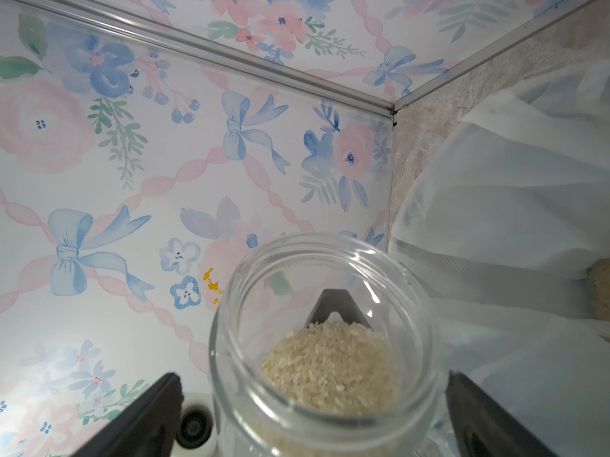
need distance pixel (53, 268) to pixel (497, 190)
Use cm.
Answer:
about 66.3 cm
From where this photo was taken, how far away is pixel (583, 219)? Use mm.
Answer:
about 236 mm
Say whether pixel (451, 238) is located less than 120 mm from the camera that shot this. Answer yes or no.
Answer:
no
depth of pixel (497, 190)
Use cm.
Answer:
about 20.3 cm
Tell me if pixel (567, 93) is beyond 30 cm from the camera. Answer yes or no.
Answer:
no
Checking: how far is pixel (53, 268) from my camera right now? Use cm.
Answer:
about 50.3 cm
